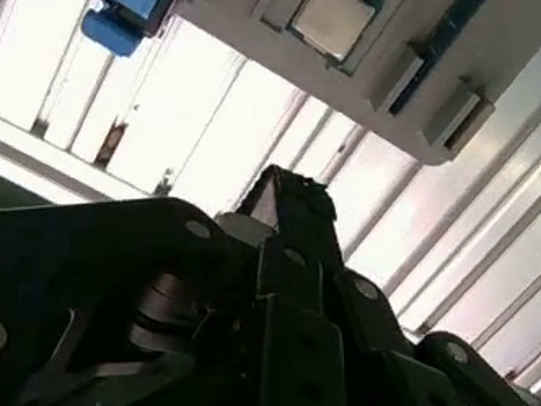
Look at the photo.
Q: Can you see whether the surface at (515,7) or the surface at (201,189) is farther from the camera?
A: the surface at (201,189)
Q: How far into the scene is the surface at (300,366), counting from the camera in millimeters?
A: 87 mm
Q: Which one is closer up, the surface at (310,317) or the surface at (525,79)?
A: the surface at (310,317)
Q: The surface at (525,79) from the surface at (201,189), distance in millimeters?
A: 193 mm
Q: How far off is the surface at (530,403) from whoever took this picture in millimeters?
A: 469 mm
